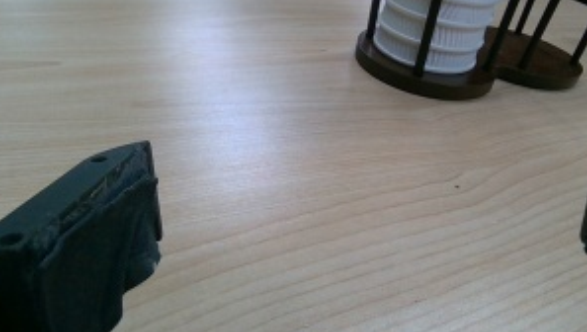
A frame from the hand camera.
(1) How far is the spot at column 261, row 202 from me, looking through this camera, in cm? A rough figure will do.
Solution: 19 centimetres
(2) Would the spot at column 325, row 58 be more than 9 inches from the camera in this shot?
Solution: Yes
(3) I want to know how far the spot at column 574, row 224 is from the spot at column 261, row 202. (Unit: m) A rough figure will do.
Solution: 0.15 metres
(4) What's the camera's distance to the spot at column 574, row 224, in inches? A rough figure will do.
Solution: 8 inches
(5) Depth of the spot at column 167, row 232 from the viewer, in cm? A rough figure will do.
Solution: 17 centimetres
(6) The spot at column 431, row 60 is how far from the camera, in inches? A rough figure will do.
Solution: 11 inches
